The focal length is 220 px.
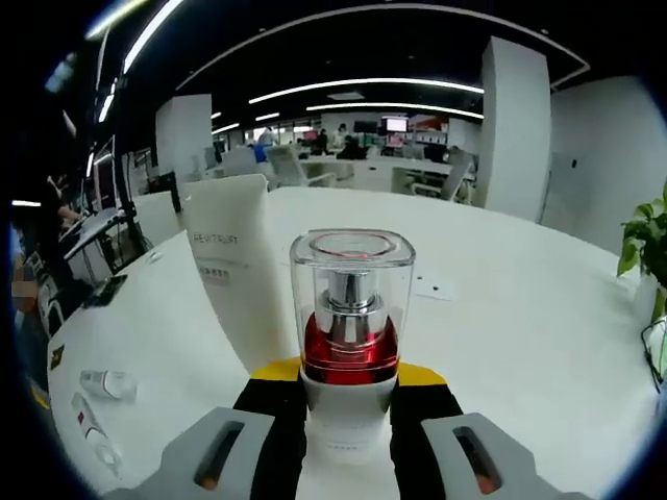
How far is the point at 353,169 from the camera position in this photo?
81.30 inches

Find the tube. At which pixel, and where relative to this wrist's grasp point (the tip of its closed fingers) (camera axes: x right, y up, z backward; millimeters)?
[235,266], offset (-62, 53, 37)

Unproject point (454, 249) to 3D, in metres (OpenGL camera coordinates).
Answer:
(0.231, 0.024, -0.432)

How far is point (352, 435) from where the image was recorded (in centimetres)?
8.6

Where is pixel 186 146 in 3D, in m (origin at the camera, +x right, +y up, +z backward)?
(-3.098, 2.210, -2.976)

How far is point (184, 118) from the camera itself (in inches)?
106.79

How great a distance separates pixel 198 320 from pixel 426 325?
0.31 meters

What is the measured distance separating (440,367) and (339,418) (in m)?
0.16

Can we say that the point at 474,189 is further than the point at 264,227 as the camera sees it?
Yes

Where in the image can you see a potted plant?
[647,250]

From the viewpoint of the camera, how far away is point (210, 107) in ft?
10.12

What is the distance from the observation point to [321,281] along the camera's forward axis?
6.8cm

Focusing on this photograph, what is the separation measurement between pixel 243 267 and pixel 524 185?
2.80 meters

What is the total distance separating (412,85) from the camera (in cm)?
372.6

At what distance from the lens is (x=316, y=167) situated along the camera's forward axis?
2216 millimetres

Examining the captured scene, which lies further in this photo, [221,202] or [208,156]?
[208,156]

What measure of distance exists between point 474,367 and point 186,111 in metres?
5.09

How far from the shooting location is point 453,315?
0.27 m

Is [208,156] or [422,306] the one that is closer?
[422,306]
